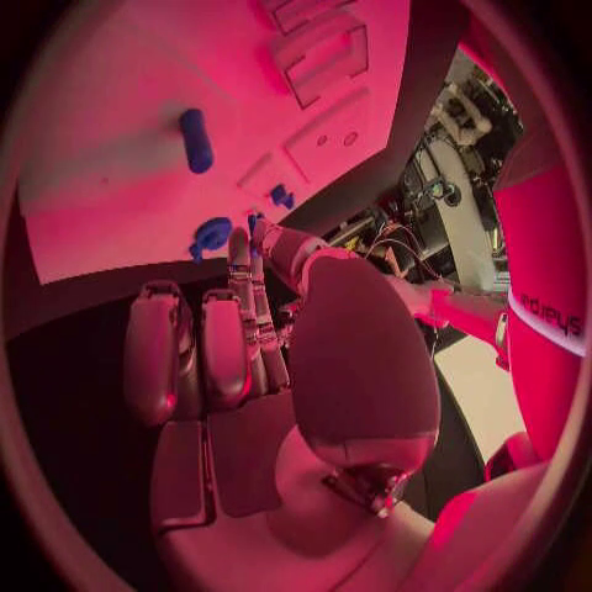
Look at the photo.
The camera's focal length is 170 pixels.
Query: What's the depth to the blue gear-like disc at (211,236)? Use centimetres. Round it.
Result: 23 cm
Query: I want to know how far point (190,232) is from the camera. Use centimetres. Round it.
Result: 20 cm
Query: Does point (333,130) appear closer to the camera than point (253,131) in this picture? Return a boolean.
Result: false
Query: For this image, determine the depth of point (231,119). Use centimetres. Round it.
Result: 10 cm
